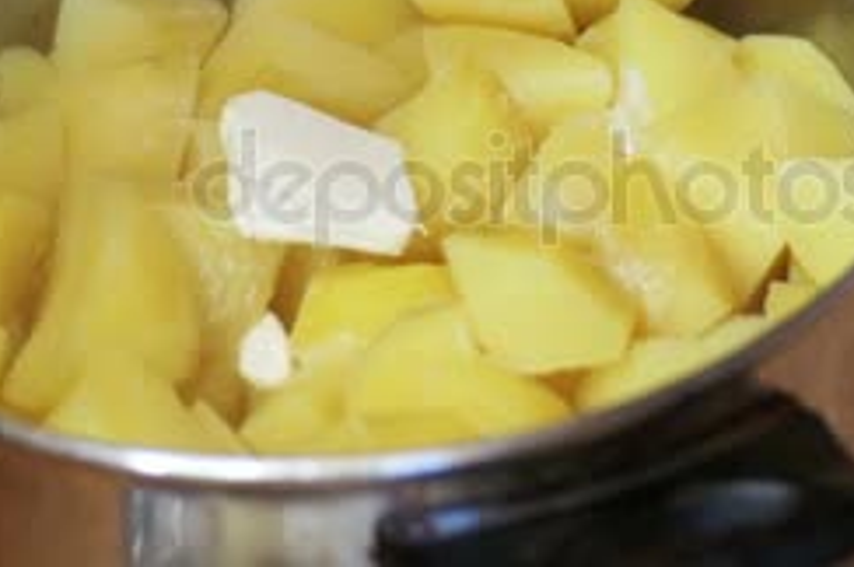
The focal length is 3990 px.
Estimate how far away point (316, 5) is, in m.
0.756
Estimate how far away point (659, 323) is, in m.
0.683
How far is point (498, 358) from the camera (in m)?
0.665
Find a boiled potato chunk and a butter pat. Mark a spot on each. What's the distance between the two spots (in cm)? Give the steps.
Boiled potato chunk: pixel (106, 295), depth ≈ 67.5 cm
Butter pat: pixel (313, 176), depth ≈ 69.2 cm
Difference across the image ≈ 3.9 cm
Depth difference = 69.2 - 67.5 = 1.7 cm
Straight-line distance = √(difference across the image² + depth difference²) = √(3.9² + 1.7²) = 4.3 cm
